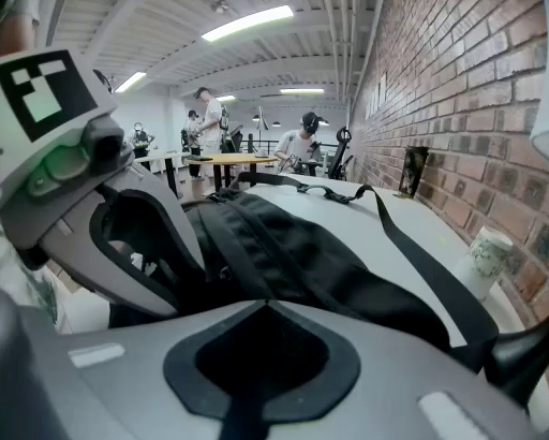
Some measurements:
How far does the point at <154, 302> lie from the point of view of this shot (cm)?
7.8
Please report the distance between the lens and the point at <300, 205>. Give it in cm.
38.9
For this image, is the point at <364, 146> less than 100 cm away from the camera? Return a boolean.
false
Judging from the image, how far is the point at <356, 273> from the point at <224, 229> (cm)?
13.2
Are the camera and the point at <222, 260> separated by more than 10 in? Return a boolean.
false
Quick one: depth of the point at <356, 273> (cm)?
11.9
